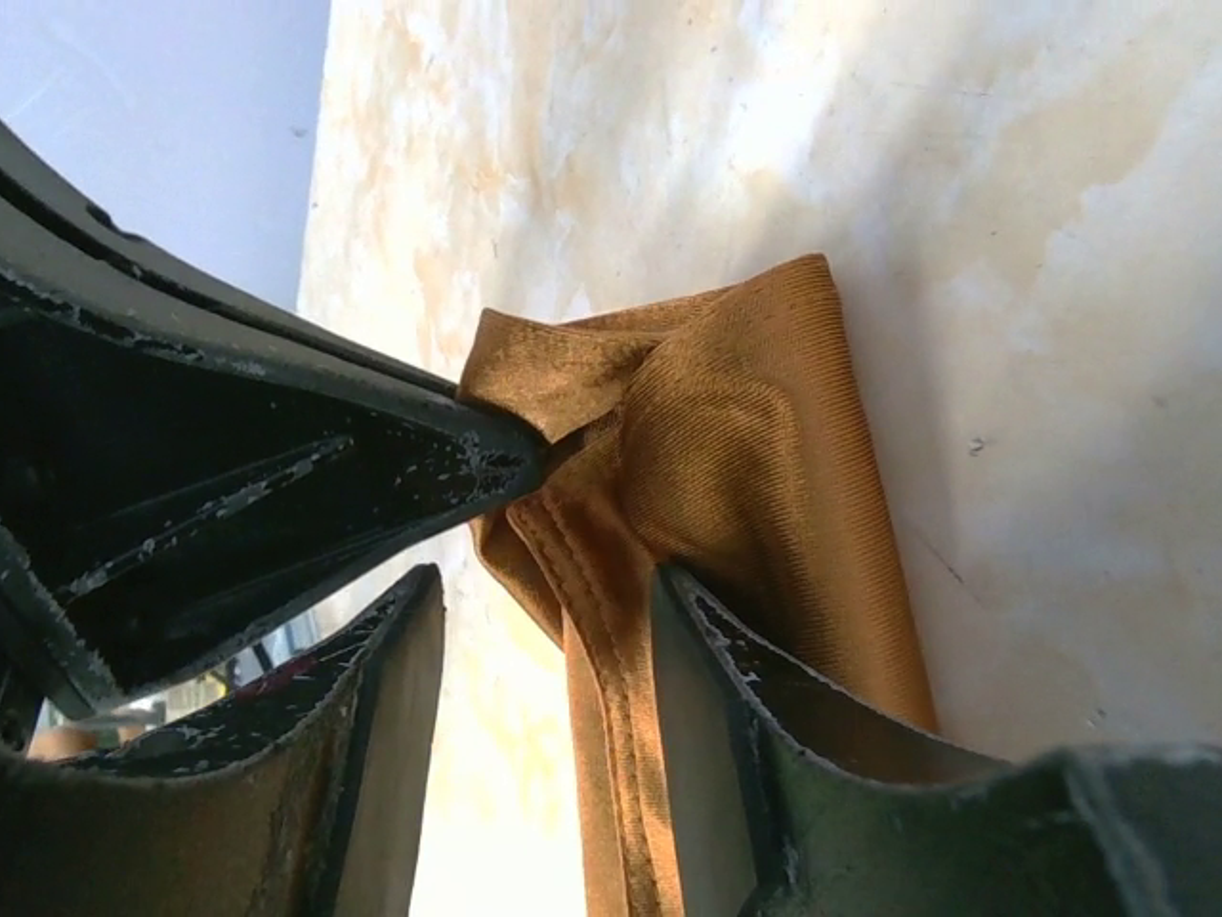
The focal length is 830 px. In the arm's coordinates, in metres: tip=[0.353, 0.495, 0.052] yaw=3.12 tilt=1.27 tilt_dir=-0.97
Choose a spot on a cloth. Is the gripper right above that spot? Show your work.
Cloth: pixel (690, 400)
Going straight down, the gripper lands at: (547, 577)
Gap right in the image ≈ 0.025 m
Gap up in the image ≈ 0.031 m
Image right, in the arm's axes = (cos(yaw), sin(yaw)) = (cos(3.12), sin(3.12)) = (-1.000, 0.022)
Image up, in the arm's axes = (-sin(yaw), cos(yaw)) = (-0.022, -1.000)
Move = gap right × image right + gap up × image up = 0.025 × (-1.000, 0.022) + 0.031 × (-0.022, -1.000) = (-0.026, -0.030) m
Target = tip + move = (0.353, 0.495) + (-0.026, -0.030) = (0.327, 0.465) m
Distance to move = √((-0.026)² + (-0.030)²) = 0.040 m
Lined up (within 0.02 m)? 0.040 ≥ 0.02, so no
